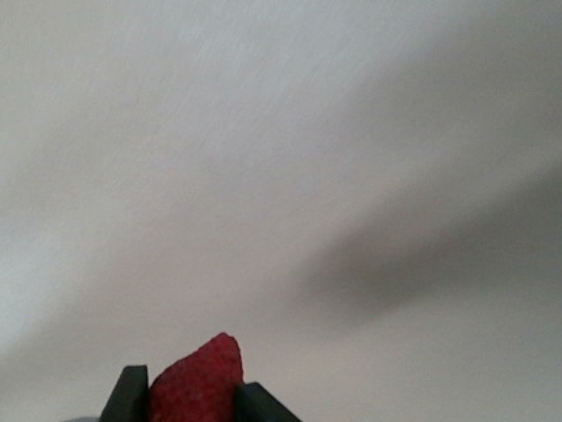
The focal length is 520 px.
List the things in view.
Red fuzzy object, black gripper fingers, pale surface

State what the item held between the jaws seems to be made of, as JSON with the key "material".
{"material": "fabric or felt-like textile"}

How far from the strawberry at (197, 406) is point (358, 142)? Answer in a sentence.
The direct distance between point (358, 142) and the strawberry at (197, 406) works out to 0.123 metres.

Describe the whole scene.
A robot gripper with two black fingers at the bottom edge of the photo holds a red, fuzzy-looking object with a rounded, tapering top. Behind it is a plain, pale off-white surface with soft, blurry grey shadows, the darkest on the right side.

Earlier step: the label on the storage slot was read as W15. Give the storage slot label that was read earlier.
W15

